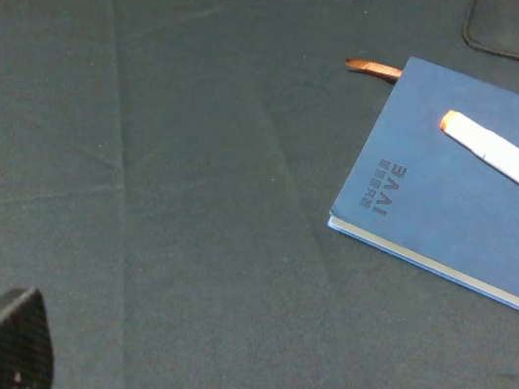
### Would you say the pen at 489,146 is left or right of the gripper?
Right, judging by the image.

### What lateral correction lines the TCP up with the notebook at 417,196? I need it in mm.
That's 92 millimeters to the right.

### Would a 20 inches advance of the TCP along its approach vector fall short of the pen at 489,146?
no

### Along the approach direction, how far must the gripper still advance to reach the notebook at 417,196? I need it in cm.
About 24.5 centimeters along the axis.

